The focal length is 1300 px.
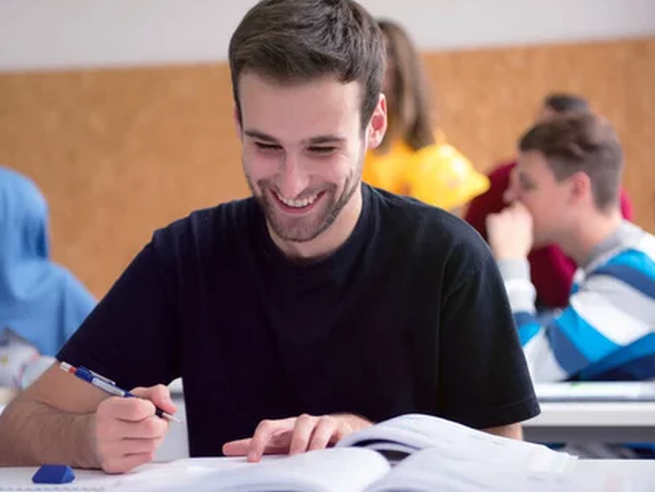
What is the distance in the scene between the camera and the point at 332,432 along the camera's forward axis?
136cm

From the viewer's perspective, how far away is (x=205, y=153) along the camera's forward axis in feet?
22.0

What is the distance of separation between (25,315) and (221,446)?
5.52 ft

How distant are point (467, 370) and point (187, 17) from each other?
534 centimetres

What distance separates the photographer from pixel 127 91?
6.74 meters

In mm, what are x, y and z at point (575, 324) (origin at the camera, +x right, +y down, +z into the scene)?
(519, 164, 2724)

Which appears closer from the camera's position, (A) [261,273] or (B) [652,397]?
(A) [261,273]

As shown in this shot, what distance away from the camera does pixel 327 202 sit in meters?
1.62

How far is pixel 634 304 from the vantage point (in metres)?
2.74

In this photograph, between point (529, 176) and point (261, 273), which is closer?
point (261, 273)

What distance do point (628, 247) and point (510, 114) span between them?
12.0 feet

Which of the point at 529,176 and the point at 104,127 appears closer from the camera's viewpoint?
the point at 529,176

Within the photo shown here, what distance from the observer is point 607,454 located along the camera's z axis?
2.37 meters

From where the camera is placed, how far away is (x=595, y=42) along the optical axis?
6.34m

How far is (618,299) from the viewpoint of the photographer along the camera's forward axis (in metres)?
2.74

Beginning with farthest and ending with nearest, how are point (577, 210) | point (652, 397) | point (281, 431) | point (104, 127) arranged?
point (104, 127)
point (577, 210)
point (652, 397)
point (281, 431)

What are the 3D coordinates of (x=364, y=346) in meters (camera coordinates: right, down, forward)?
(0.05, 0.13, 1.65)

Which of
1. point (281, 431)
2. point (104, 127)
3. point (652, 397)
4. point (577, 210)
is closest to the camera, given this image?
point (281, 431)

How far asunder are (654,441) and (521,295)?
690 millimetres

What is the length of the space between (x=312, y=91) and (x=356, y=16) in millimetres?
155

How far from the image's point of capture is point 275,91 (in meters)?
1.57

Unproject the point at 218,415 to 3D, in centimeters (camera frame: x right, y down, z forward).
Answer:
(-14, 22, 171)

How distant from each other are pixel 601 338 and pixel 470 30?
3940mm
